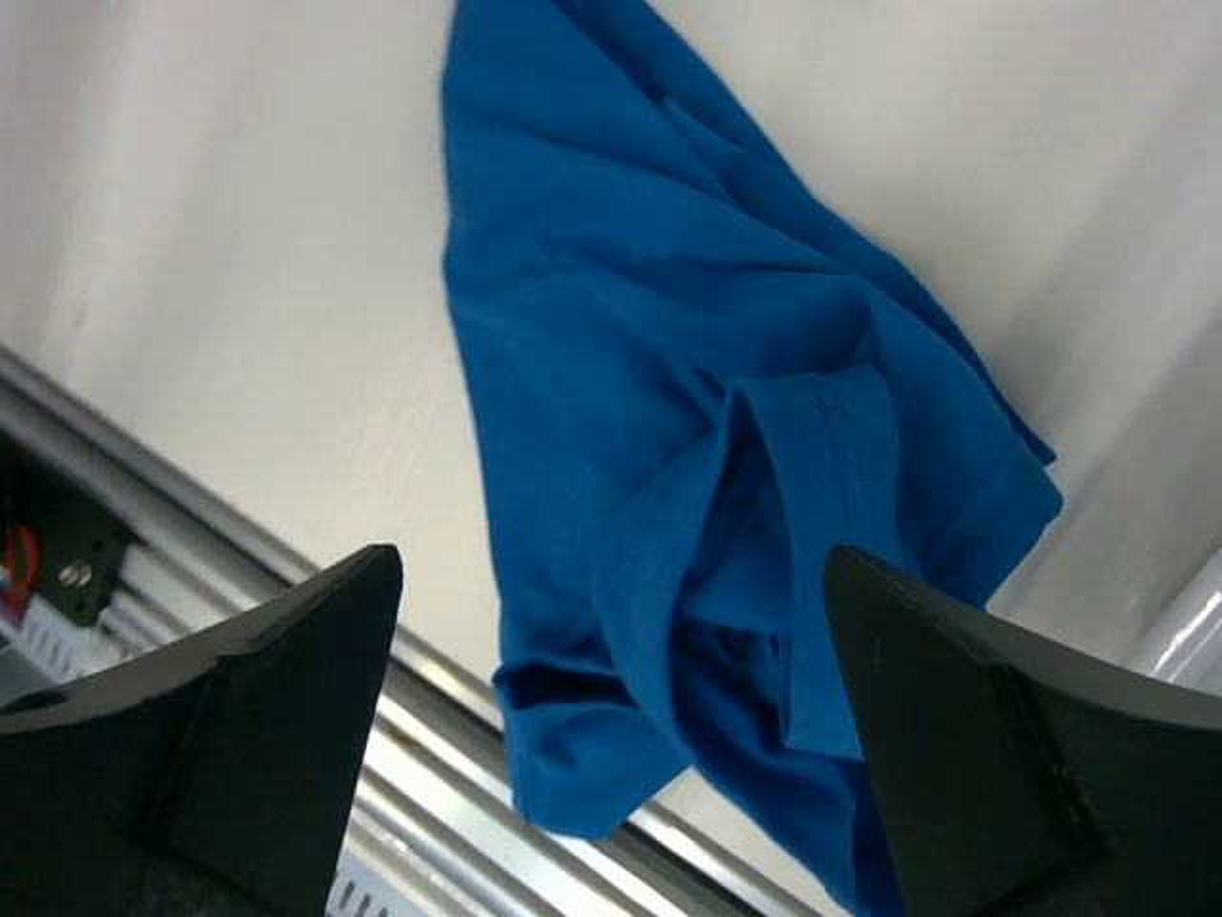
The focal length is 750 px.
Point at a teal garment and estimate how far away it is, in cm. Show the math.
Position in the image: (663, 572)
Opposite edges: (715, 77), (810, 868)
Span in the image = √((810 - 715)² + (868 - 77)²) = 797 px
Real span ≈ 27.9 cm
Distance = focal length · real span / span in the image = 750 · 27.9 / 797 = 26.3 cm
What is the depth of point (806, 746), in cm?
23.0
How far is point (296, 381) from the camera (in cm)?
36.2
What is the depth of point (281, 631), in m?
0.099
